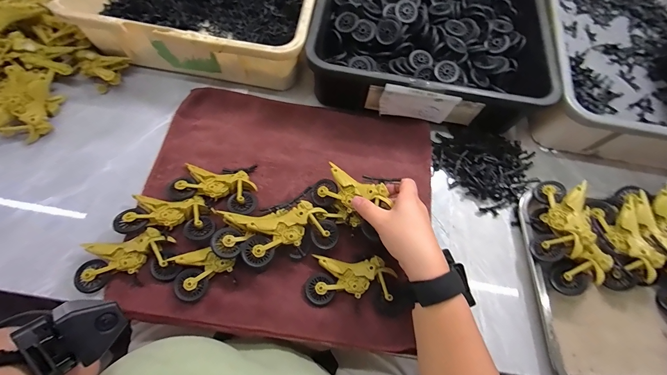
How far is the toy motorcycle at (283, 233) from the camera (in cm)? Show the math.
Edge pixels: (213, 250), (338, 237)
Real size ≈ 15.5 cm
Apparent size = √((338 - 213)² + (250 - 237)²) = 126 px
Focal length ≈ 300 px
Distance from the camera = focal length · real size / apparent size = 300 · 15.5 / 126 = 36.9 cm
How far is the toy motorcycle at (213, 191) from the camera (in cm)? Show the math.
Edge pixels: (169, 186), (257, 189)
Real size ≈ 12.1 cm
Apparent size = √((257 - 169)² + (189 - 186)²) = 88 px
Distance from the camera = focal length · real size / apparent size = 300 · 12.1 / 88 = 41.2 cm
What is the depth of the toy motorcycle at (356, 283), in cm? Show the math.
Edge pixels: (304, 292), (392, 295)
Real size ≈ 10.9 cm
Apparent size = √((392 - 304)² + (295 - 292)²) = 88 px
Distance from the camera = focal length · real size / apparent size = 300 · 10.9 / 88 = 37.2 cm
